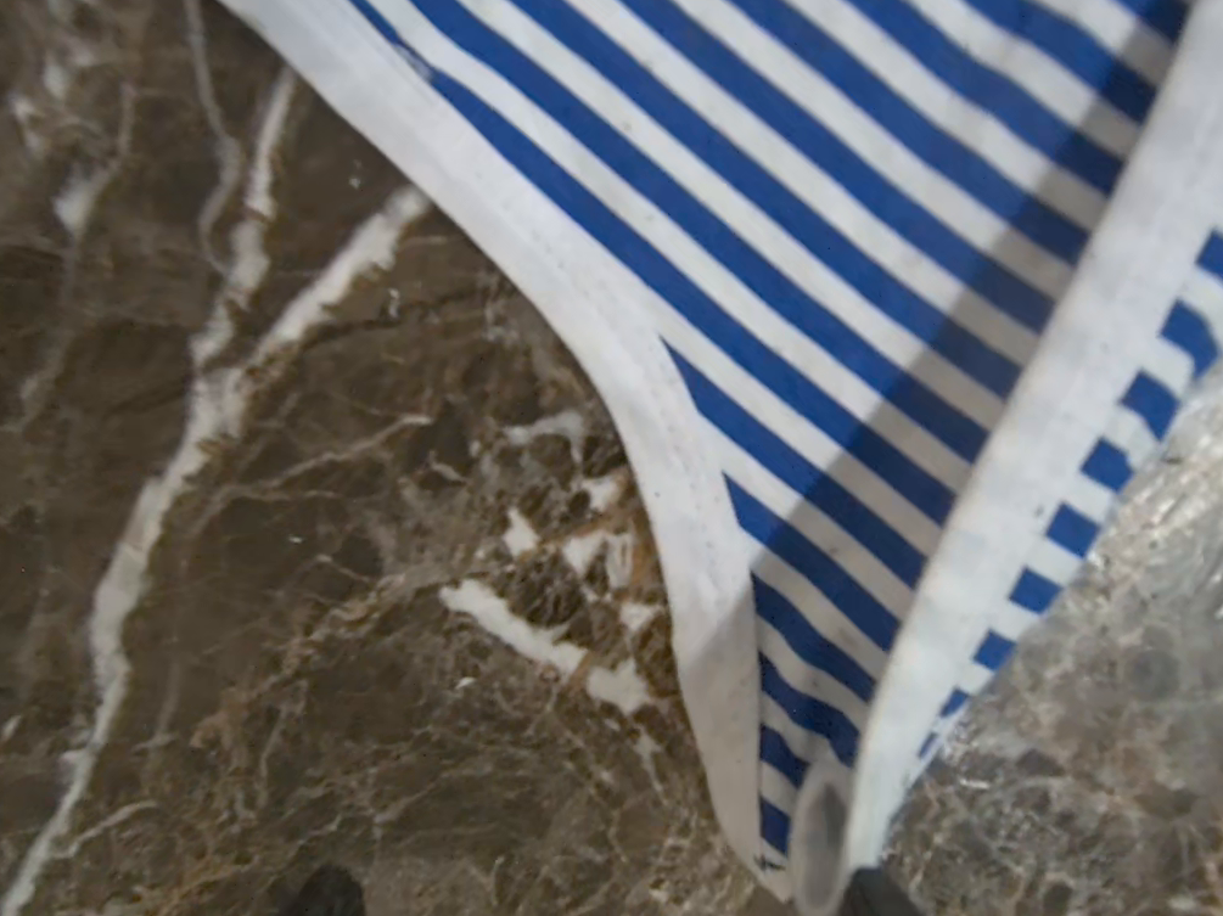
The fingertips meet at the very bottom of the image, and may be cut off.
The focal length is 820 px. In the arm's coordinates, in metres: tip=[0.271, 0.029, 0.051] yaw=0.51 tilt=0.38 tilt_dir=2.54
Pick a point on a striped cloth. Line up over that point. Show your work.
Striped cloth: pixel (817, 23)
Going straight down, the gripper lands at: (645, 727)
Error right in the picture ≈ 0.025 m
Error up in the picture ≈ 0.104 m
Picture right, in the arm's axes = (cos(yaw), sin(yaw)) = (cos(0.51), sin(0.51)) = (0.873, 0.488)
Picture up, in the arm's axes = (-sin(yaw), cos(yaw)) = (-0.488, 0.873)
Move = error right × picture right + error up × picture up = 0.025 × (0.873, 0.488) + 0.104 × (-0.488, 0.873) = (-0.029, 0.103) m
Target = tip + move = (0.271, 0.029) + (-0.029, 0.103) = (0.242, 0.132) m
Distance to move = √((-0.029)² + 0.103²) = 0.107 m
Lined up to begin with (within 0.02 m)? 0.107 ≥ 0.02, so no
